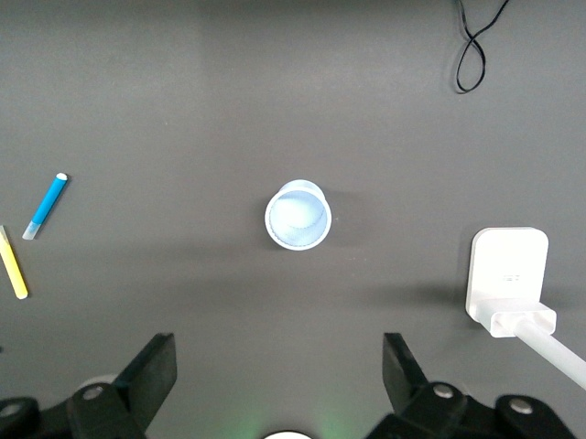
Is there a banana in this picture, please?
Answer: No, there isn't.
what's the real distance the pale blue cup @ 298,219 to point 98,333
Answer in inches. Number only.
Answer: 16.8
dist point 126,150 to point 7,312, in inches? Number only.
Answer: 15.1
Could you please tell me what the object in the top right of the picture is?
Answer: It is a thin black cord or cable with a loop in it.
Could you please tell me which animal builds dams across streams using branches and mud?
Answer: Beavers build dams across streams using branches and mud.
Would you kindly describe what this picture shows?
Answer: A view from above of a grey surface with a small pale cup, blue and yellow pen-like items, a white object with a handle and a black cord, with black gripper fingers at the bottom edge.
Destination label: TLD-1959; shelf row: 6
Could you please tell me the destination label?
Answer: TLD-1959
